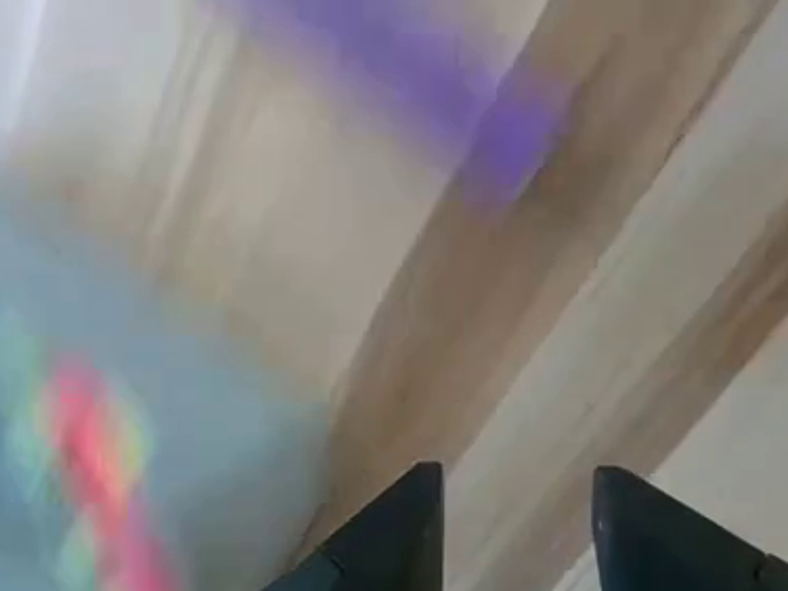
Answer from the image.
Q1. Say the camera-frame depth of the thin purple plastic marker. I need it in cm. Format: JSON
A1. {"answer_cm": 16.9}

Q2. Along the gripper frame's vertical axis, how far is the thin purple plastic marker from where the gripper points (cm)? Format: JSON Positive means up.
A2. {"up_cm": 6.0}

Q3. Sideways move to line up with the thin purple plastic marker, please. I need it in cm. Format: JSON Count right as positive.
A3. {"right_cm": -0.5}

